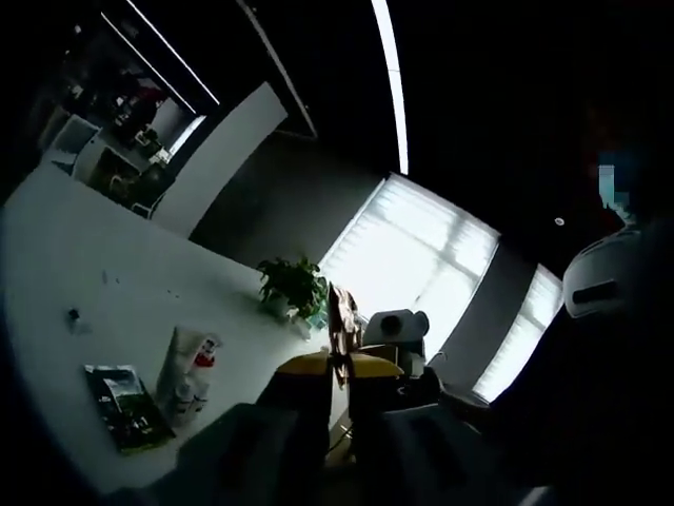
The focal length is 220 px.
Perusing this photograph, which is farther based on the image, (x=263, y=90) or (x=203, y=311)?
(x=263, y=90)

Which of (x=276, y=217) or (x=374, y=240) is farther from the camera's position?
(x=276, y=217)

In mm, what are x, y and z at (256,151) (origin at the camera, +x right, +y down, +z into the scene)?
(-1620, -1958, 3730)

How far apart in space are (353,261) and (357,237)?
32.0 centimetres

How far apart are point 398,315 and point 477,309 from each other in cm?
248.0

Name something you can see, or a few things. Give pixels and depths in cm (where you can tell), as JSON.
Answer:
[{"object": "potted plant", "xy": [294, 287], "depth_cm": 108.8}, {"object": "white tube", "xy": [181, 361], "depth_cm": 24.0}, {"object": "white table", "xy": [63, 264]}, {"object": "dark green packet", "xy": [126, 406]}, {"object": "small red-capped bottle", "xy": [202, 364], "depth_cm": 27.6}]

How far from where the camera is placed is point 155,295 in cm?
46.7

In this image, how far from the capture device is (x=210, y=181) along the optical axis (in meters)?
2.548

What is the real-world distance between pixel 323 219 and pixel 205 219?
2.297 meters

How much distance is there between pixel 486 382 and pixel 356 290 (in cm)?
201.9

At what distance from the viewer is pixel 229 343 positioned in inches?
22.98

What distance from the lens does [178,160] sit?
219.3cm

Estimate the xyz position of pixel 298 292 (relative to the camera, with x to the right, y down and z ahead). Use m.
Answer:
(-0.212, 0.194, 1.089)

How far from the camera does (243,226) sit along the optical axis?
3230 millimetres

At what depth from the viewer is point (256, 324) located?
0.854 m

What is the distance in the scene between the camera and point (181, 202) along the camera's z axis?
2.344m

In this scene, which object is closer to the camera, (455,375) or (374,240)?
(455,375)

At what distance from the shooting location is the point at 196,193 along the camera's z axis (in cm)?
246.5
